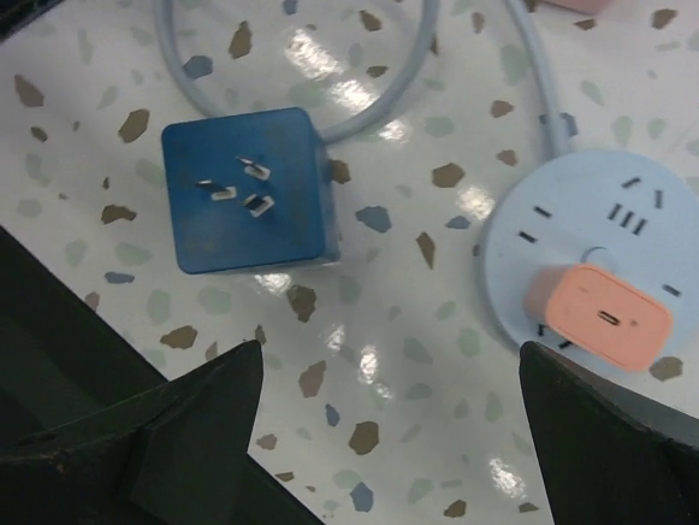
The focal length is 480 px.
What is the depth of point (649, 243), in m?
0.20
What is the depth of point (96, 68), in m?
0.25
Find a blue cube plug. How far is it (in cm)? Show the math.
Position in the image: (247, 175)
Edges: (240, 114), (259, 268)
Apparent size = √((259 − 240)² + (268 − 114)²) = 155 px
Physical size ≈ 6.0 cm
Depth = focal length × physical size / apparent size = 480 × 6.0 / 155 = 18.6 cm
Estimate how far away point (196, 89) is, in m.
0.24
